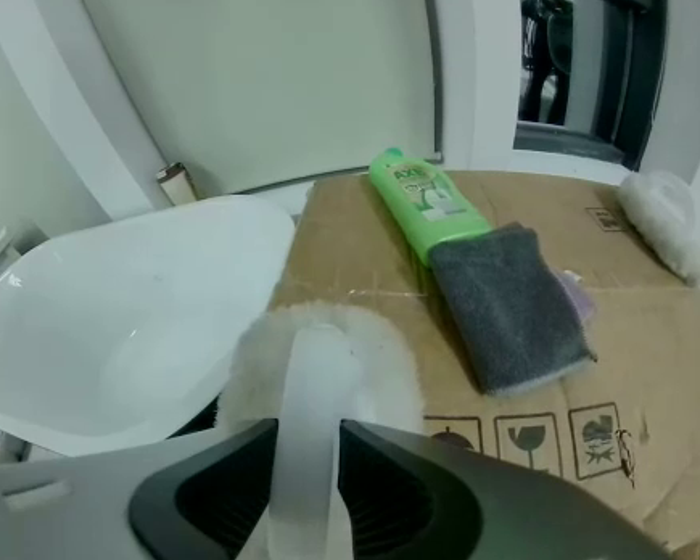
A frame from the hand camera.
Q: Please verify whether the lens is less than 0.4 m from the green bottle at (422, 201). Return a boolean.
A: True
Q: Calculate the distance from the green bottle at (422, 201) to the spot at (253, 166).
A: Approx. 0.578 m.
Q: If you measured straight from the grey cloth at (514, 306) to the spot at (232, 142) with a ruler, what would you get?
A: Approx. 0.731 m.
Q: Estimate the extra distance from the camera to the spot at (284, 86) compared with the grey cloth at (514, 306).
A: Approx. 0.327 m.
